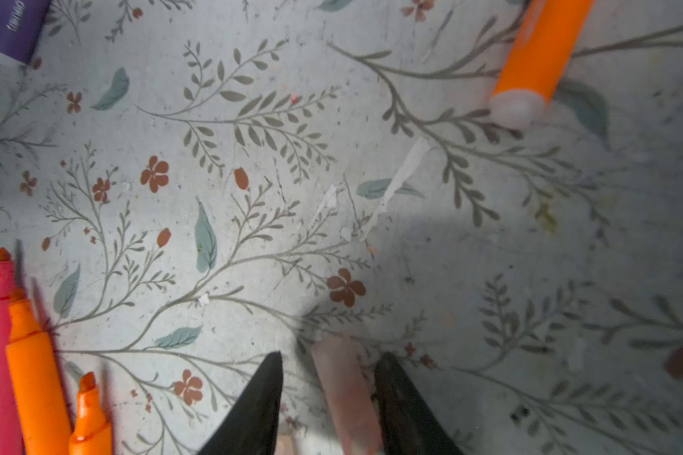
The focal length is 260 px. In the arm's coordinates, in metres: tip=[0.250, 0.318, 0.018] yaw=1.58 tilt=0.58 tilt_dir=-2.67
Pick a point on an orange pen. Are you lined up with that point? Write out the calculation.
Orange pen: pixel (554, 19)
Going straight down, the gripper lands at: (331, 360)
Gap right in the image: about 0.069 m
Gap up in the image: about 0.102 m
Image right, in the arm's axes = (cos(yaw), sin(yaw)) = (cos(1.58), sin(1.58)) = (-0.009, 1.000)
Image up, in the arm's axes = (-sin(yaw), cos(yaw)) = (-1.000, -0.009)
Move = gap right * image right + gap up * image up = 0.069 * (-0.009, 1.000) + 0.102 * (-1.000, -0.009) = (-0.103, 0.068) m
Goal = tip + move = (0.250, 0.318) + (-0.103, 0.068) = (0.147, 0.386) m
Distance to move = sqrt((-0.103)^2 + 0.068^2) = 0.123 m
Lined up (within 0.02 m)? 0.123 >= 0.02, so no
